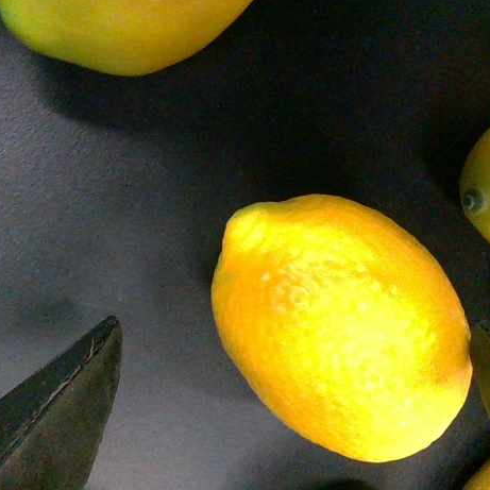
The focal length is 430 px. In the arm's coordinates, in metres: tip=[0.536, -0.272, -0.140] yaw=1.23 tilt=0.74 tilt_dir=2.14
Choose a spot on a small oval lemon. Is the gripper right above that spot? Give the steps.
Small oval lemon: pixel (339, 321)
Going straight down, the gripper lands at: (294, 335)
Gap right in the image: about 0.005 m
Gap up in the image: about 0.004 m
Image right, in the arm's axes = (cos(yaw), sin(yaw)) = (cos(1.23), sin(1.23)) = (0.334, 0.942)
Image up, in the arm's axes = (-sin(yaw), cos(yaw)) = (-0.942, 0.334)
Move = gap right * image right + gap up * image up = 0.005 * (0.334, 0.942) + 0.004 * (-0.942, 0.334) = (-0.002, 0.006) m
Goal = tip + move = (0.536, -0.272) + (-0.002, 0.006) = (0.534, -0.266) m
Length of the move = sqrt((-0.002)^2 + 0.006^2) = 0.006 m
Lined up (within 0.02 m)? 0.006 < 0.02, so yes
